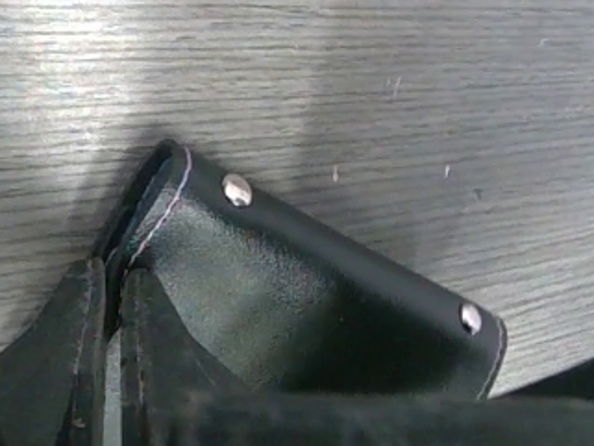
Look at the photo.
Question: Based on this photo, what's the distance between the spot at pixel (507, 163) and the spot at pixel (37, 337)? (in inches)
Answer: 5.7 in

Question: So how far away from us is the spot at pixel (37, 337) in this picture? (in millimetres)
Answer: 102 mm

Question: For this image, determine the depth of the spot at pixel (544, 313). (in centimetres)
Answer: 26.2 cm

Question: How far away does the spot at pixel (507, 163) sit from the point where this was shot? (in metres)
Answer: 0.215 m

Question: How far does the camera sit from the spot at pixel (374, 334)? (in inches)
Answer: 7.2 in

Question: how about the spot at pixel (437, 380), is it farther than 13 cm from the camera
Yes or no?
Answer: Yes

